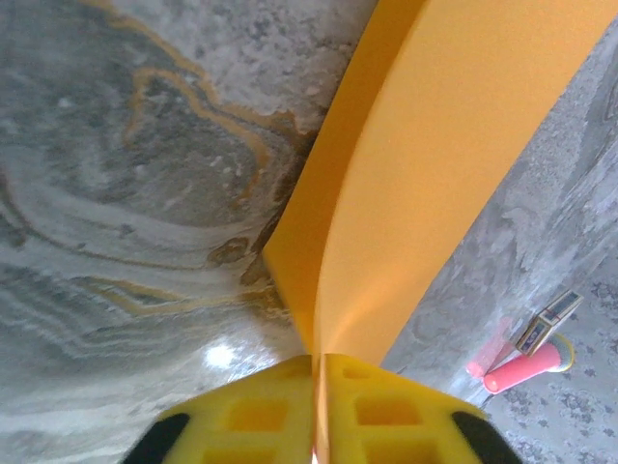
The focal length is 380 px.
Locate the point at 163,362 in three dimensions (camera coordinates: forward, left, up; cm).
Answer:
(8.7, 3.5, -3.0)

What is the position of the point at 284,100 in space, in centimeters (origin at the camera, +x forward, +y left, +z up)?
(6.8, 0.5, 2.4)

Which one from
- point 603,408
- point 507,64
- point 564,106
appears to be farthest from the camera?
point 603,408

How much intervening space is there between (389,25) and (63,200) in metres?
0.062

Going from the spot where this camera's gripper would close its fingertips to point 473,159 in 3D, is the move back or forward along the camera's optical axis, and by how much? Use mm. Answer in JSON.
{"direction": "forward", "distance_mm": 23}

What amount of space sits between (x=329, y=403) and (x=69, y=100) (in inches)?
2.40

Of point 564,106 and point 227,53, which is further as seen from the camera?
point 564,106

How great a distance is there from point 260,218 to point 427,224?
6.2 cm

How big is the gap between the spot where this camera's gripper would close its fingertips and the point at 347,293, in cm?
2.4

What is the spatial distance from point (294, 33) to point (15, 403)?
3.24 inches

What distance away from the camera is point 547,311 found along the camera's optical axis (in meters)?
0.428

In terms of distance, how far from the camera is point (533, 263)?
0.266 meters

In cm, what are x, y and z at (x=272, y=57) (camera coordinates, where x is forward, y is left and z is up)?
(6.2, 0.7, 2.9)

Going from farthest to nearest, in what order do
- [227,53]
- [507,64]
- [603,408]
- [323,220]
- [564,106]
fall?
[603,408]
[564,106]
[507,64]
[323,220]
[227,53]

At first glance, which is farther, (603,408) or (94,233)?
(603,408)

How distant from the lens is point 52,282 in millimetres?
60

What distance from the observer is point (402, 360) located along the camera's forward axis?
7.89 inches

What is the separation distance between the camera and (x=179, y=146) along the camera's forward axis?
2.38 inches

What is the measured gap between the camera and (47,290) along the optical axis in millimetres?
60

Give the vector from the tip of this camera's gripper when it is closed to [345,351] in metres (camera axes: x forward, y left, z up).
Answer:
(0.034, -0.009, -0.005)

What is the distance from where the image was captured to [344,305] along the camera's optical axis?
10.8cm

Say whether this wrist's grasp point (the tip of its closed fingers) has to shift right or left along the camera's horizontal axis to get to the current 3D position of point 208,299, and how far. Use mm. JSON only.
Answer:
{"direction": "left", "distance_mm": 25}

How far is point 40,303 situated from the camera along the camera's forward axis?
6.1cm

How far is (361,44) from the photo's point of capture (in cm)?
7.0

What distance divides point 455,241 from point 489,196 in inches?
0.83

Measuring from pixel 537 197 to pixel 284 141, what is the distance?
0.542 feet

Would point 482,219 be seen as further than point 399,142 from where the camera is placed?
Yes
